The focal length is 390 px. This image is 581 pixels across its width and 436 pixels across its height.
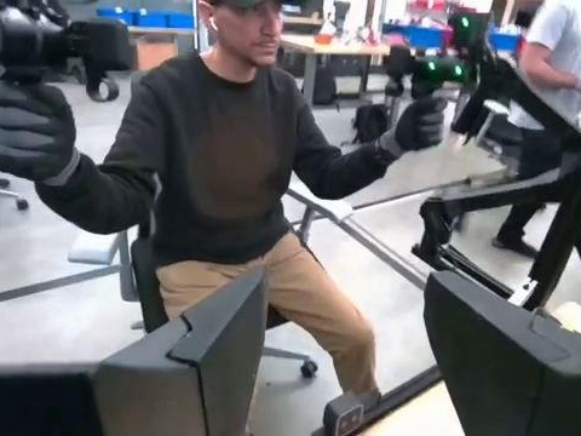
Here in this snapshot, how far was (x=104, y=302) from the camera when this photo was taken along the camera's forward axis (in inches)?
72.42

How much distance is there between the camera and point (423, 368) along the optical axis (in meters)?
1.64

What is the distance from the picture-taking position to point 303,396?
58.82 inches

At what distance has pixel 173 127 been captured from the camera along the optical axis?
0.82 metres

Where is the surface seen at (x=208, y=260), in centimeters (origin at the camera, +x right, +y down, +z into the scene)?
(-20.4, 10.8, 100.5)

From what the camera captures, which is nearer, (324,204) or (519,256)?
(324,204)

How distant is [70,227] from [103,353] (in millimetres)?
1062

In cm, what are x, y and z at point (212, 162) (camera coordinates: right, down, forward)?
(-16.9, -12.1, 87.0)

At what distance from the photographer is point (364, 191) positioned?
127.91 inches

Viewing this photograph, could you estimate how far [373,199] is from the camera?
10.280ft

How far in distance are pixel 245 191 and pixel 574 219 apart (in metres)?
0.66

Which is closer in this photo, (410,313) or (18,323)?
(18,323)

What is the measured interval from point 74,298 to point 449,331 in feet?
6.79

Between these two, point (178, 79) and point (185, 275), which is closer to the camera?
point (178, 79)

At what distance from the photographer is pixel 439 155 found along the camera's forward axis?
13.591ft

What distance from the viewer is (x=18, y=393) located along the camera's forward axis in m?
0.04

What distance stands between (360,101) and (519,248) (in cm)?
238.8

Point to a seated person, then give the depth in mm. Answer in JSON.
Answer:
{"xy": [229, 158], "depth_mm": 884}
